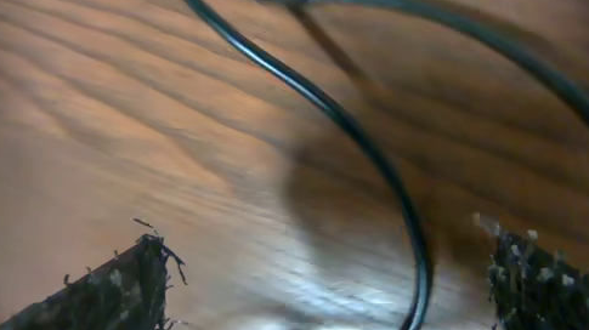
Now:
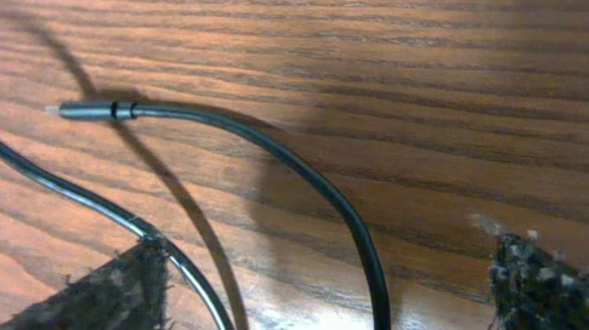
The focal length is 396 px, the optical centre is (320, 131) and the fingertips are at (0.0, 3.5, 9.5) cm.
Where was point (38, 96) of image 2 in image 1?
out of view
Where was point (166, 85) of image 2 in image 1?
out of view
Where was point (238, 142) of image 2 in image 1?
[446, 43]
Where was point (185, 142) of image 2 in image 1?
[380, 39]
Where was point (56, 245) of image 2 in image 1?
[221, 132]
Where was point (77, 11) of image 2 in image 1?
out of view
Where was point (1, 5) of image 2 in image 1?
out of view
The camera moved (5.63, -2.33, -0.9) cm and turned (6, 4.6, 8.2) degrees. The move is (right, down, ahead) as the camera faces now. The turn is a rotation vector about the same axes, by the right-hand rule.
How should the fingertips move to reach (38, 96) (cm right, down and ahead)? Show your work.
In image 1: out of view, so can't triangulate
Depth ~ 16.7 cm
Right of the camera ~ -12.1 cm
Down from the camera ~ -1.5 cm
Offset = (right, down, depth) - fingertips = (-12.1, -1.5, 16.7) - (0.0, 3.5, 9.5) = (-12.1, -5.0, 7.2) cm
Is that point where the fingertips would close? no
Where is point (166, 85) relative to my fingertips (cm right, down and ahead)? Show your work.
In image 1: out of view, so can't triangulate
Depth ~ 15.1 cm
Right of the camera = (x - centre x) * depth / focal length = (166 - 320) * 15.1 / 396 = -5.9 cm
Down from the camera = (y - centre y) * depth / focal length = (85 - 131) * 15.1 / 396 = -1.8 cm
Offset = (right, down, depth) - fingertips = (-5.9, -1.8, 15.1) - (0.0, 3.5, 9.5) = (-5.9, -5.3, 5.6) cm
Is that point where the fingertips would close? no
